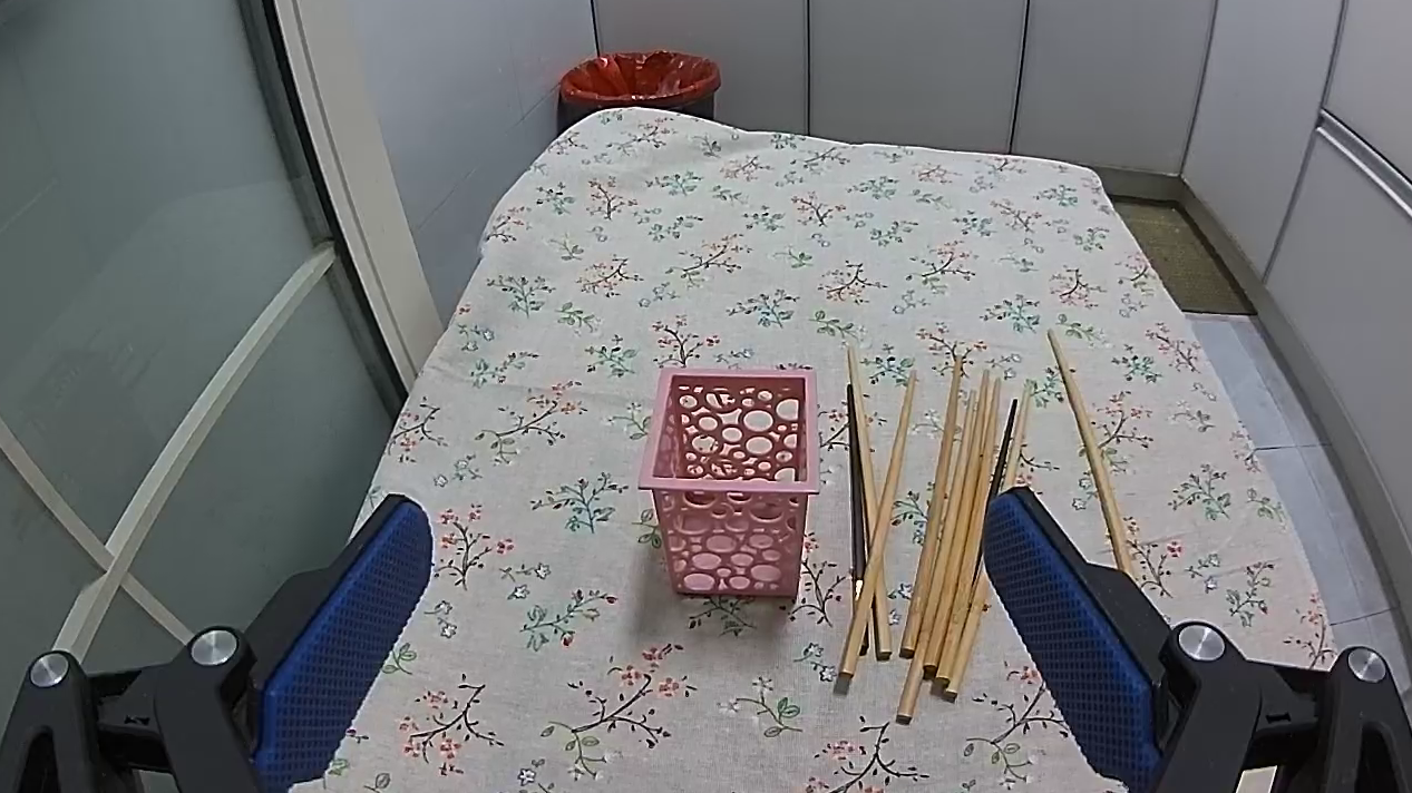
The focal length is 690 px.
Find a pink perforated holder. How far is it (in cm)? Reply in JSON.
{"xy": [723, 521], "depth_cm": 30.1}
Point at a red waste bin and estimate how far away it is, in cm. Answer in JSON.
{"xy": [643, 79], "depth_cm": 114.8}
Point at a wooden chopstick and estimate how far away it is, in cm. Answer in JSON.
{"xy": [890, 481], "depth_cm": 39.5}
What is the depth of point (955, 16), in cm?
109.0
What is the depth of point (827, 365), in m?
0.49
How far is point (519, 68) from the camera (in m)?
0.93
